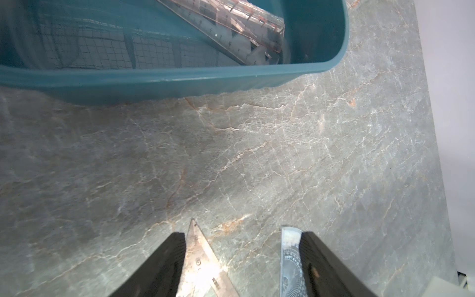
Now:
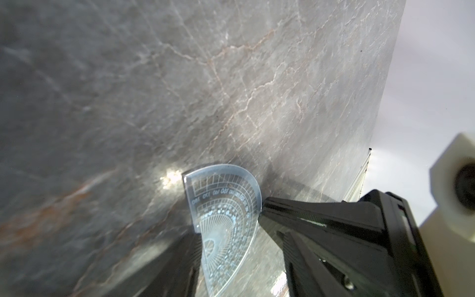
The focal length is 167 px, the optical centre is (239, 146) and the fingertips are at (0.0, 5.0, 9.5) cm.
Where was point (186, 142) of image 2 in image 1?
[274, 209]
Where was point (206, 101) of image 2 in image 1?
[284, 192]
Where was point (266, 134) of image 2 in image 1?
[314, 215]
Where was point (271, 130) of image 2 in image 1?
[318, 214]
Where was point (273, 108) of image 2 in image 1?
[318, 200]
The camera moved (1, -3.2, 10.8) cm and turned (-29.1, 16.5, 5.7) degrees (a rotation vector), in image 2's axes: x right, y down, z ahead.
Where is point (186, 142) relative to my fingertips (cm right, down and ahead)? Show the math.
Same point in image 1: (274, 209)
Lens distortion: small
Corrected for the turn = (274, 209) rotated by (29.1, -16.5, -5.7) degrees = (225, 119)
Shift in x = 225 − 186 = 39 px
Pixels from centre = 225 − 239 = -14 px
Depth = (focal length × move right − pixels from centre × move ahead) / shift = (167 × 1 − (-14) × 10.8) / 39 = (167 − (-151.2)) / 39 = 318.2 / 39 = 8.2 cm
Right of the camera = (x − centre x) × depth / focal length = (186 − 239) × 8.2 / 167 = -2.6 cm
Down from the camera = (y − centre y) × depth / focal length = (142 − 146) × 8.2 / 167 = -0.2 cm
Offset = (right, down, depth) − fingertips = (-2.6, -0.2, 8.2) − (0.0, 5.0, 9.5) = (-2.6, -5.2, -1.3) cm
Between the fingers? no
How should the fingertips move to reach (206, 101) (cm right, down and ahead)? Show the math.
Same point in image 1: (284, 192)
Lens distortion: small
Corrected for the turn = (284, 192) rotated by (29.1, -16.5, -5.7) degrees = (234, 103)
Shift in x = 234 − 206 = 28 px
Pixels from centre = 234 − 239 = -5 px
Depth = (focal length × move right − pixels from centre × move ahead) / shift = (167 × 1 − (-5) × 10.8) / 28 = (167 − (-54)) / 28 = 221 / 28 = 7.9 cm
Right of the camera = (x − centre x) × depth / focal length = (206 − 239) × 7.9 / 167 = -1.6 cm
Down from the camera = (y − centre y) × depth / focal length = (101 − 146) × 7.9 / 167 = -2.1 cm
Offset = (right, down, depth) − fingertips = (-1.6, -2.1, 7.9) − (0.0, 5.0, 9.5) = (-1.6, -7.1, -1.6) cm
Between the fingers? no
